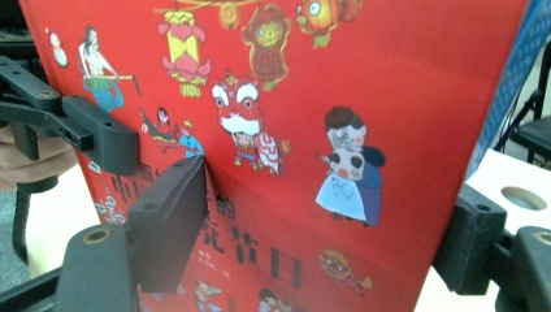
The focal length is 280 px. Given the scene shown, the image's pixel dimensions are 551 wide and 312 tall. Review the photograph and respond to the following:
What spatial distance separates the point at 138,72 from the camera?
0.102 meters

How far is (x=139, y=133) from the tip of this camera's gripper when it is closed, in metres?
0.070

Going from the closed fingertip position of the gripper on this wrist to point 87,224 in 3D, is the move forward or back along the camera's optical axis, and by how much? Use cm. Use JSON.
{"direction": "forward", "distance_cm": 24.7}

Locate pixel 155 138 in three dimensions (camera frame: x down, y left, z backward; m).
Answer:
(-0.007, 0.049, -0.116)

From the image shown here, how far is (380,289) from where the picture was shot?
0.075 meters

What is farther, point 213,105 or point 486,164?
point 486,164

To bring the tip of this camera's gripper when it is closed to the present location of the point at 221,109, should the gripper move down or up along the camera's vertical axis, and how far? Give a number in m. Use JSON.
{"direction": "up", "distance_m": 0.021}

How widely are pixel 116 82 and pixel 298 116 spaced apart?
0.084 metres

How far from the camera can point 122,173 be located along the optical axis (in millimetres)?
125

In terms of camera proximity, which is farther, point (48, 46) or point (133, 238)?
point (48, 46)

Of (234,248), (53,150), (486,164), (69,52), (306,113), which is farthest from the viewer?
(486,164)

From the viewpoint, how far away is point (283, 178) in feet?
0.254

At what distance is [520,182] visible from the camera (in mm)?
393

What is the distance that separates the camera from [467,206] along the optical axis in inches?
2.58

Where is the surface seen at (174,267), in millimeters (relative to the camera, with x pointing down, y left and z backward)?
(28, 25, -70)

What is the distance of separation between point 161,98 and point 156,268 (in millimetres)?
58

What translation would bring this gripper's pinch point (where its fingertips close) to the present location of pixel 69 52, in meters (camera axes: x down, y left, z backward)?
(-0.053, 0.101, -0.014)

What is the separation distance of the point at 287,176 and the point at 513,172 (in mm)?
481

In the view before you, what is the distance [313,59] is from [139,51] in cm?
6.4

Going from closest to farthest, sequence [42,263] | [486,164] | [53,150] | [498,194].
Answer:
[53,150]
[42,263]
[498,194]
[486,164]

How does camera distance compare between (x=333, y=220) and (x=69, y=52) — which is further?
(x=69, y=52)

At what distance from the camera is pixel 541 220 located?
0.338 meters

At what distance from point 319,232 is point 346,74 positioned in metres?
0.047

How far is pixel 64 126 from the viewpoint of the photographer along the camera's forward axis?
0.120m

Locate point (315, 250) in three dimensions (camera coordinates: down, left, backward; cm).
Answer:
(3.2, -1.3, -9.4)

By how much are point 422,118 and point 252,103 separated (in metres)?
0.046

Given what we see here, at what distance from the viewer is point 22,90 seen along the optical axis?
12.5cm
